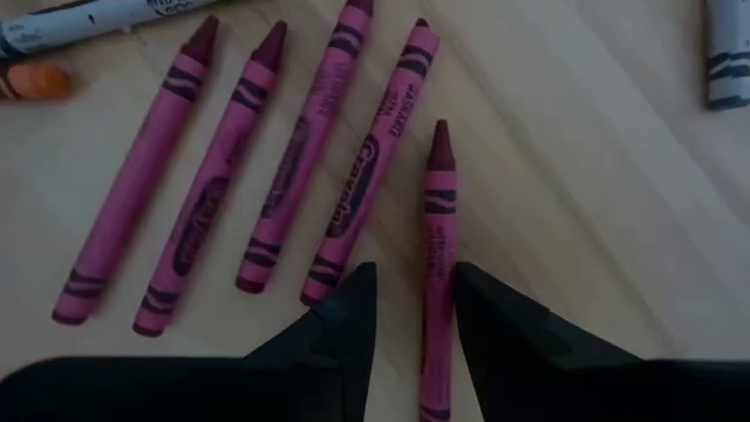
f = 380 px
Q: If this camera image were flipped horizontally once, which side of the grey-white crayon located at (76, 21) would the magenta crayon located at (415, 62) be on: right or left?
A: left
Q: To crop this photo so the magenta crayon located at (415, 62) is cut out but the grey-white crayon located at (76, 21) stays in, which side should be trimmed: left or right?
A: right
